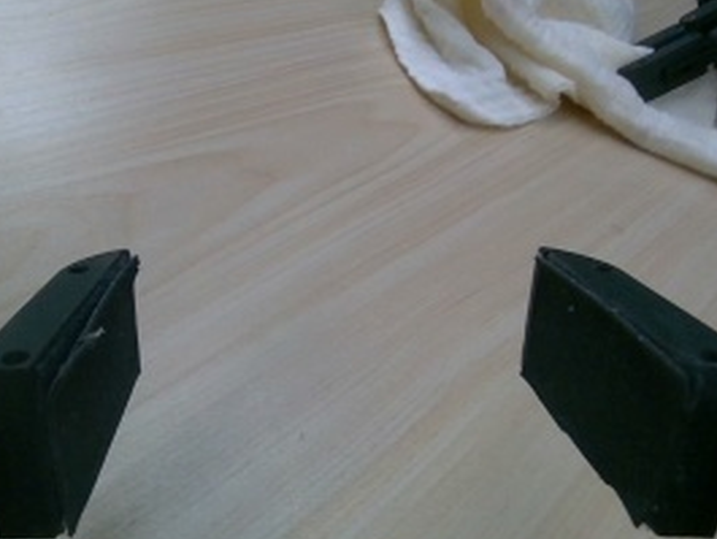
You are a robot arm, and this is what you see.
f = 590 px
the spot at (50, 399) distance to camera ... 63 millimetres.
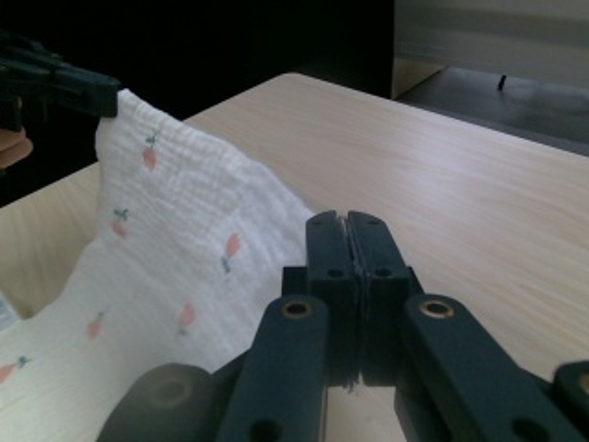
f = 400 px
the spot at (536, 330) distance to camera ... 248 millimetres.
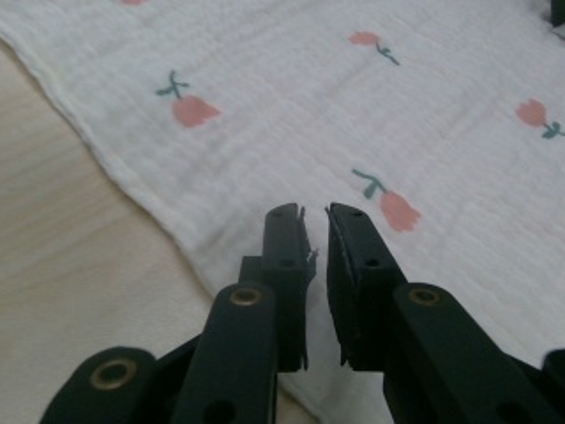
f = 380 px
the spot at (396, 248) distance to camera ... 133 millimetres.
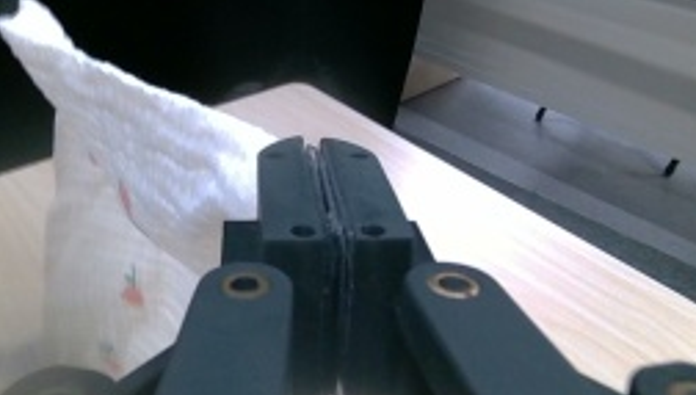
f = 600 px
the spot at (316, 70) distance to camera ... 1296 millimetres.
